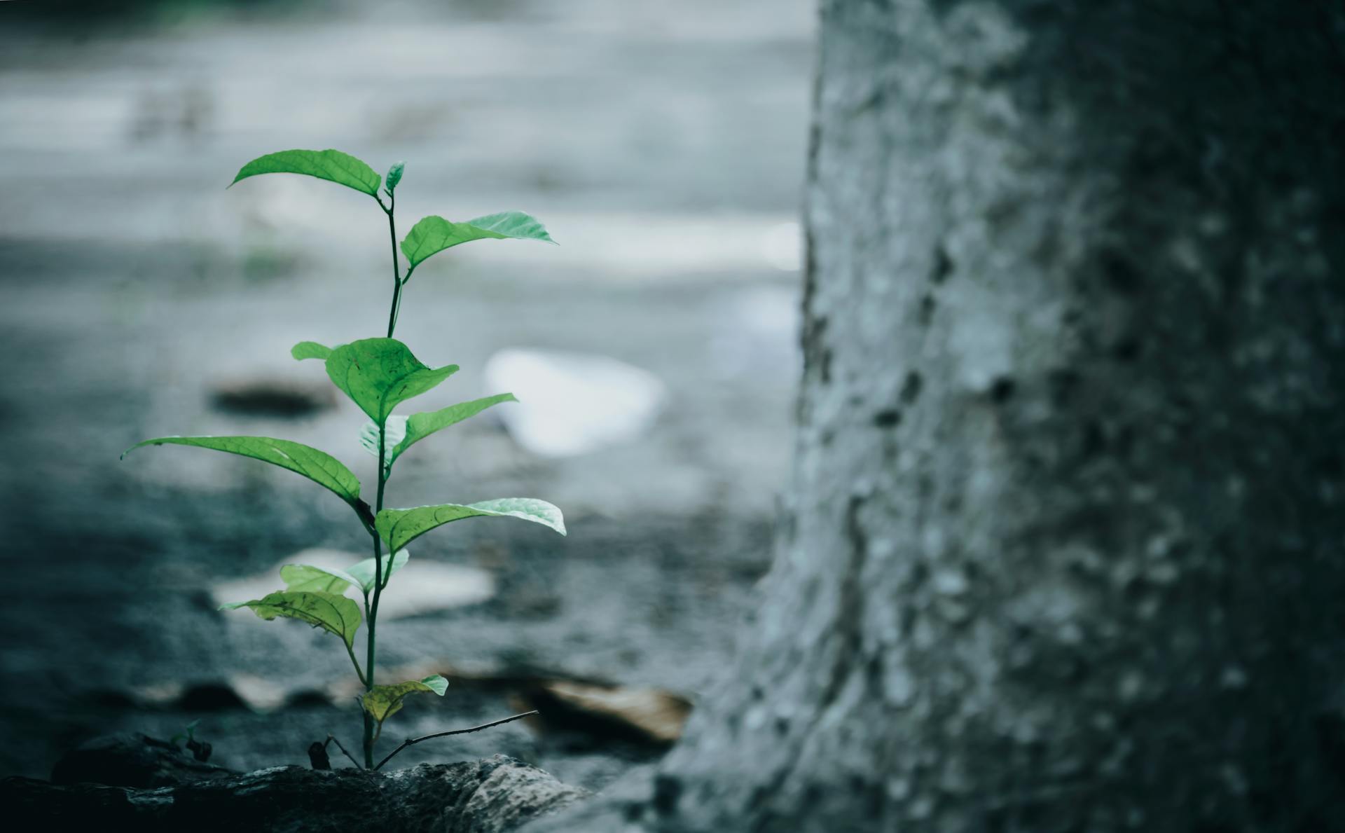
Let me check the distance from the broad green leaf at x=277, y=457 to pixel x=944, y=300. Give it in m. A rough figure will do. roughly 0.22 m
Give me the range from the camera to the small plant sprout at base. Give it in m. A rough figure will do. About 0.52 m from the camera.
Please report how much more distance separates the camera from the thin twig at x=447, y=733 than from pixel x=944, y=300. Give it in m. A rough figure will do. I'd say 0.10 m.
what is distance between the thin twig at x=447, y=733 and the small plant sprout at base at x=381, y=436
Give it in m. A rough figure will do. Roughly 0.10 m in a straight line.
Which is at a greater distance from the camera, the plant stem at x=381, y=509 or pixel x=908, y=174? The plant stem at x=381, y=509 sits farther back.
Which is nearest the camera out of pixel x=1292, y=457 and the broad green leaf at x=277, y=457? Pixel x=1292, y=457.
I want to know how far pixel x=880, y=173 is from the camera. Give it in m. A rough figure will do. That's 0.44 m.
